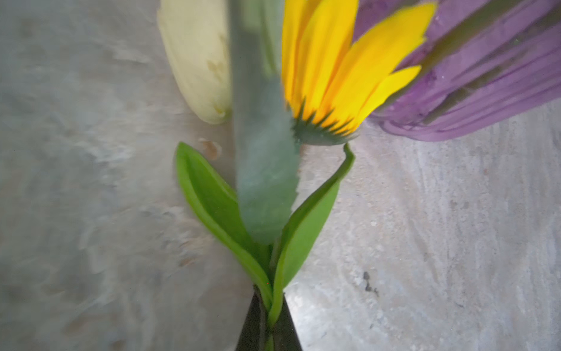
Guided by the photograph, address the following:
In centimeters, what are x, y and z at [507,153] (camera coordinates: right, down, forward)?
(18.2, -1.6, 16.8)

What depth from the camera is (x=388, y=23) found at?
0.068 metres

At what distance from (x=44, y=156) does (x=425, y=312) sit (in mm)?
214

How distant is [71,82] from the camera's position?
0.080m

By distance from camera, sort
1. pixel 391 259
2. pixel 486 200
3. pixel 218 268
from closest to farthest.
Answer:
pixel 218 268 → pixel 391 259 → pixel 486 200

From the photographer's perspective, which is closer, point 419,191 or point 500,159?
point 419,191

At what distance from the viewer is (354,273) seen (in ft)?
0.380

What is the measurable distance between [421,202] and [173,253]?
150mm

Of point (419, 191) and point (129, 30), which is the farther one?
point (419, 191)

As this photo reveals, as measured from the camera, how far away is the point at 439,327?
0.439ft

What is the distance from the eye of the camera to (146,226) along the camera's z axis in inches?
3.31

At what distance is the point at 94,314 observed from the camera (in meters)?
0.076

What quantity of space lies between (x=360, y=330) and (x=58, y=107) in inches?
6.98

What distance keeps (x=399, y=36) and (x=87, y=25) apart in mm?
122

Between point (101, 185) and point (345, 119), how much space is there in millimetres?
102

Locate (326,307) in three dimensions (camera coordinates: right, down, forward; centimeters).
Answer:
(2.5, 6.7, 10.8)

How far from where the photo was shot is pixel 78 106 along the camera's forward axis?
8.0 centimetres

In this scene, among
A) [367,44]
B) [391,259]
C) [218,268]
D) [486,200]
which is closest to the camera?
[367,44]

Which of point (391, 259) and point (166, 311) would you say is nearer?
point (166, 311)

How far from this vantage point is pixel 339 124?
8.0 centimetres

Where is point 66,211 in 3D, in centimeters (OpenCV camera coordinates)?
(-8.5, 1.3, 7.6)

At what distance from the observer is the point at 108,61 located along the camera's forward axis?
0.276ft

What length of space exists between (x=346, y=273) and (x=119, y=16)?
0.161 metres
